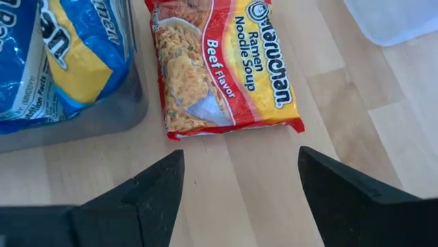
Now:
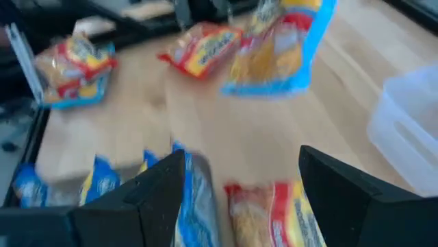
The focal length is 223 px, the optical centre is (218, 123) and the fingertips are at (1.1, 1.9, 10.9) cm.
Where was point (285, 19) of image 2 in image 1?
out of view
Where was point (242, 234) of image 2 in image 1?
[166, 51]
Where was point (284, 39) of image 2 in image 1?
out of view
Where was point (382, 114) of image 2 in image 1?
out of view
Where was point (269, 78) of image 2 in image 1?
out of view
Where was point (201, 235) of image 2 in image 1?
out of view
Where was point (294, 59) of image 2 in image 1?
out of view
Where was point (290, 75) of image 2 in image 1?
out of view
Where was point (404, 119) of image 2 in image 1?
out of view
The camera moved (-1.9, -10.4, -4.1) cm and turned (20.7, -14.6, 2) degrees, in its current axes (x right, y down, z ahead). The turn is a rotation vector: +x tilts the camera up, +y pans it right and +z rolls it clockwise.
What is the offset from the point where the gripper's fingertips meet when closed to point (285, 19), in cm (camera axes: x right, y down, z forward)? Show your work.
Same point in image 1: out of view, so can't triangulate
Depth ≈ 19.3 cm
Right of the camera = (x - centre x) · depth / focal length = (285 - 218) · 19.3 / 223 = 5.8 cm
Down from the camera = (y - centre y) · depth / focal length = (19 - 123) · 19.3 / 223 = -9.0 cm
From the fingertips = (right, down, depth) - fingertips = (5.8, -9.0, 19.3) - (1.1, 1.9, 10.9) = (4.7, -10.9, 8.4) cm
Between the fingers? no
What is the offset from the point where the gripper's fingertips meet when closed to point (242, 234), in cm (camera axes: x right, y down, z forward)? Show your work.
Same point in image 1: (166, 51)
Lens distortion: small
Corrected for the turn = (166, 51) rotated by (-20.7, 14.6, -2) degrees = (224, 136)
Shift in y = 136 - 234 = -98 px
Pixels from centre = 136 - 123 = 13 px
Depth = (focal length · move down - pixels from centre · move ahead) / shift = (223 · (-10.4) - 13 · (-4.1)) / (-98) = (-2319.2 - (-53.3)) / (-98) = -2265.9 / (-98) = 23.1 cm
Right of the camera ≈ 2.5 cm
Down from the camera ≈ 11.6 cm
From the fingertips = (right, down, depth) - fingertips = (2.5, 11.6, 23.1) - (1.1, 1.9, 10.9) = (1.4, 9.7, 12.2) cm
Between the fingers? no
